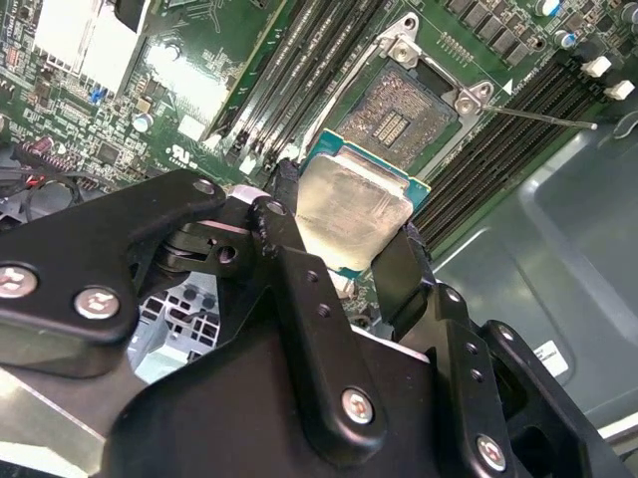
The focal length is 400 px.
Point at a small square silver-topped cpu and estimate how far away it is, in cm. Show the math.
Location: (351, 211)
Opposite edges: (298, 180), (394, 235)
Span in the image = sqrt((394 - 298)**2 + (235 - 180)**2) = 111 px
Physical span ~ 4.2 cm
Distance from the camera = focal length * physical span / span in the image = 400 * 4.2 / 111 = 15.1 cm
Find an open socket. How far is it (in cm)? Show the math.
Location: (399, 110)
Opposite edges: (345, 75), (441, 160)
Span in the image = sqrt((441 - 345)**2 + (160 - 75)**2) = 128 px
Physical span ~ 7.6 cm
Distance from the camera = focal length * physical span / span in the image = 400 * 7.6 / 128 = 23.8 cm
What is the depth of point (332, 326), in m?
0.076
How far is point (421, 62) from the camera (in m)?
0.206
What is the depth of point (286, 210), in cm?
11.5
